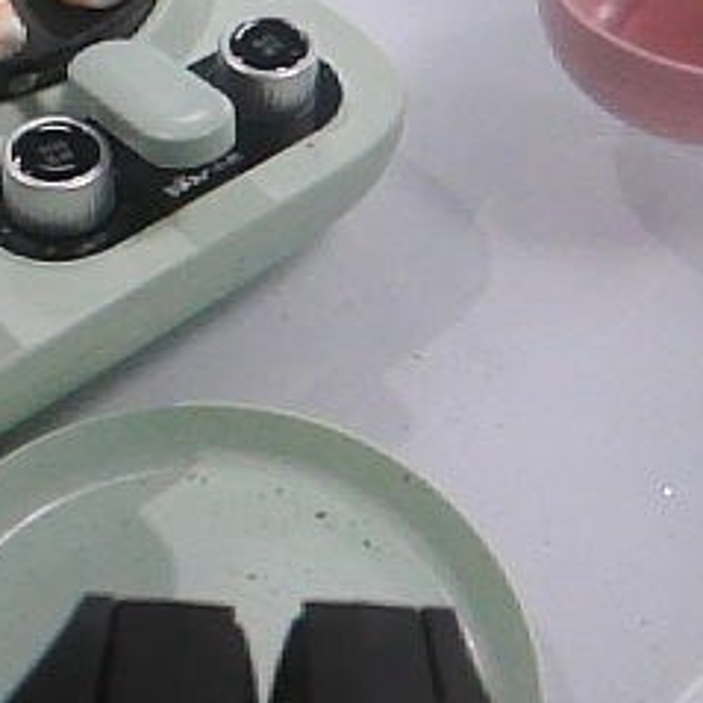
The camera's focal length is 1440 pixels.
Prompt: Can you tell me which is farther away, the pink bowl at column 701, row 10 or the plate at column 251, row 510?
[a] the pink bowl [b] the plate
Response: a

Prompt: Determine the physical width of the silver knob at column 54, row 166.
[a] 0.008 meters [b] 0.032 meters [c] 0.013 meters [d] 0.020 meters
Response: b

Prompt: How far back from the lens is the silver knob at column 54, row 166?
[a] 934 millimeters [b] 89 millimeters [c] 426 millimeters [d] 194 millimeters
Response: c

